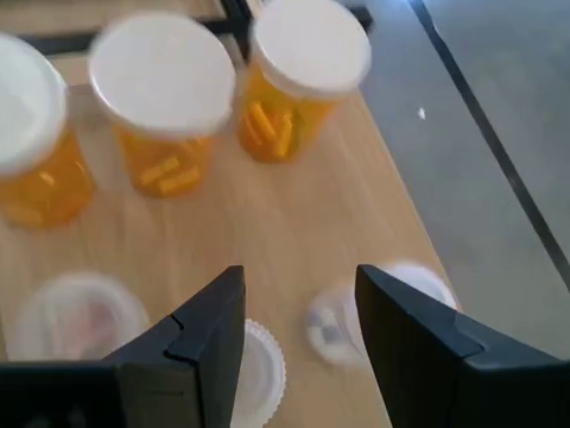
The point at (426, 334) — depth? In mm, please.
69 mm.
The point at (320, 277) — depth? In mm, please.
177 mm.
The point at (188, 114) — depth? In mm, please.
117 mm.
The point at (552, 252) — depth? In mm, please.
1563 mm.
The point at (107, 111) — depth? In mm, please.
113 mm.
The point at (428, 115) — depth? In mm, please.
1627 mm.
